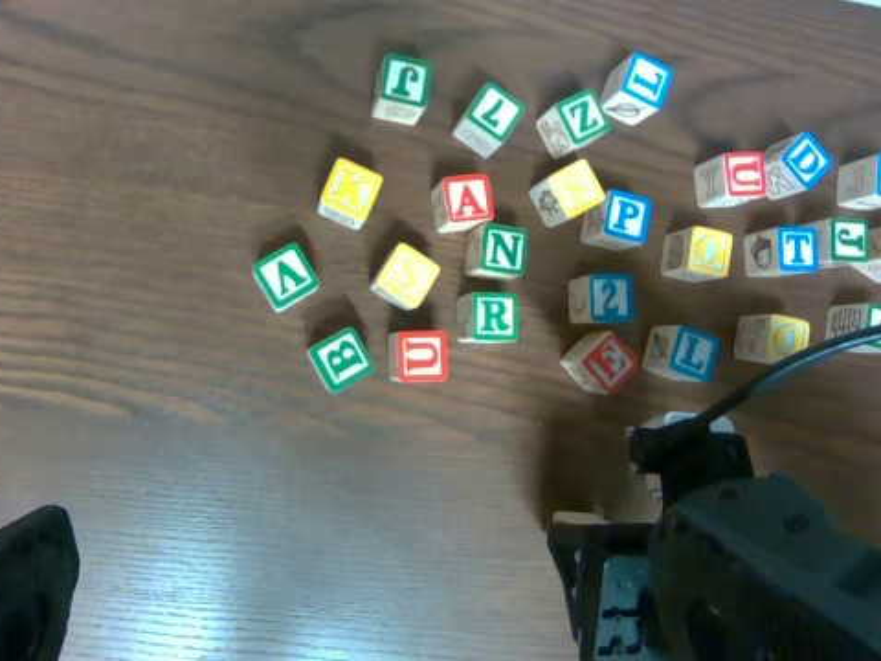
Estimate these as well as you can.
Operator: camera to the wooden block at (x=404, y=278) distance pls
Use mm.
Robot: Somewhere near 361 millimeters.
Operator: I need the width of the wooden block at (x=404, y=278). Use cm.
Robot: roughly 3.0 centimeters
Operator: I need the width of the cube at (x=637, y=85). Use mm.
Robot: About 40 millimeters, judging by the image.
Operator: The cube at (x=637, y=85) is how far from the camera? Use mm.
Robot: The depth is 387 millimeters.
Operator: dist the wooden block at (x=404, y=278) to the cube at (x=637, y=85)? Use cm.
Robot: The distance is about 20.3 centimeters.
